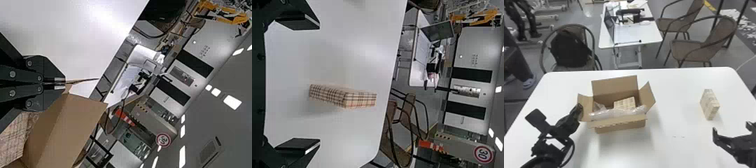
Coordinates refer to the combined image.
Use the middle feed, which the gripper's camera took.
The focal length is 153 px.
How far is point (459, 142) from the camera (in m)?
7.113
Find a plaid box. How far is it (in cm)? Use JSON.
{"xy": [343, 97], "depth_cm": 27.4}
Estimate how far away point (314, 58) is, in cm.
31.3
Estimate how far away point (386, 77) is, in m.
0.612
